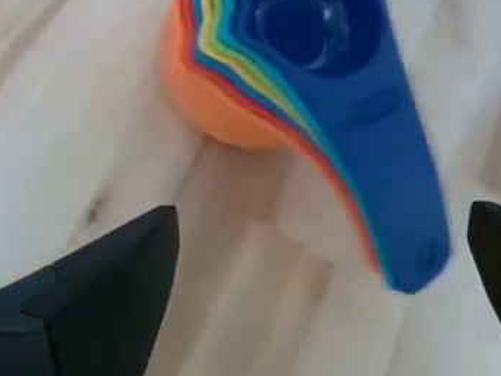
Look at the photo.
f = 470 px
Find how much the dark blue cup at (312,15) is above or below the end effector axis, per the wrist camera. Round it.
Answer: Aligning the fingers with the dark blue cup at (312,15), as seen in the wrist camera, takes a vertical move of 4 cm up.
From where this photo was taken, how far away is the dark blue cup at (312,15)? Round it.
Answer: The camera is separated from the dark blue cup at (312,15) by 17 cm.
